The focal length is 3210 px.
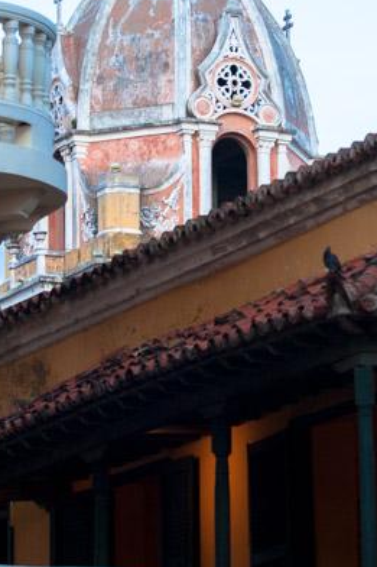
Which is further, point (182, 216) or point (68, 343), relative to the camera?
point (182, 216)

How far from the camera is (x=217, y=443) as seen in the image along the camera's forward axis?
22.6m

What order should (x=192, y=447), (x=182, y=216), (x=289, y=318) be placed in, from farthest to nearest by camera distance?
1. (x=182, y=216)
2. (x=192, y=447)
3. (x=289, y=318)

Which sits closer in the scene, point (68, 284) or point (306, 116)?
point (68, 284)

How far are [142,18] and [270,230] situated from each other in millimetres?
44277

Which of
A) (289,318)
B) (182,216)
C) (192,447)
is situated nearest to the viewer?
(289,318)

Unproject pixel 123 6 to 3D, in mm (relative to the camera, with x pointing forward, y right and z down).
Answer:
(67786, -1376, -5850)

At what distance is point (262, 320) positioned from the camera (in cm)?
2118

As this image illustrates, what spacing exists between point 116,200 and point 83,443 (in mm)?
40909

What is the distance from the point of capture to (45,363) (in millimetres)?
28590

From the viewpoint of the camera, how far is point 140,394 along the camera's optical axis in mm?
22968

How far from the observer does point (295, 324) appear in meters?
20.7

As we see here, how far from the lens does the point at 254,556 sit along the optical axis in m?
23.6

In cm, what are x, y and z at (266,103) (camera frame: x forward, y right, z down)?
(6941, 169, -389)

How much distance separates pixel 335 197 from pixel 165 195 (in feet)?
141

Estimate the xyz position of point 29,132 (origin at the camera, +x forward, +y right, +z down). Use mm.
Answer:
(18359, -909, -864)

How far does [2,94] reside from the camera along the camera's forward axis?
18200 mm

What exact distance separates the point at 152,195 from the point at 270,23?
6.52 m

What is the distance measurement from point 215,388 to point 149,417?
94 cm

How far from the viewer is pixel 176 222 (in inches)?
2561

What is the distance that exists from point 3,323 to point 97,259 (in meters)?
35.3

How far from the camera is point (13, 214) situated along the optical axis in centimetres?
1870
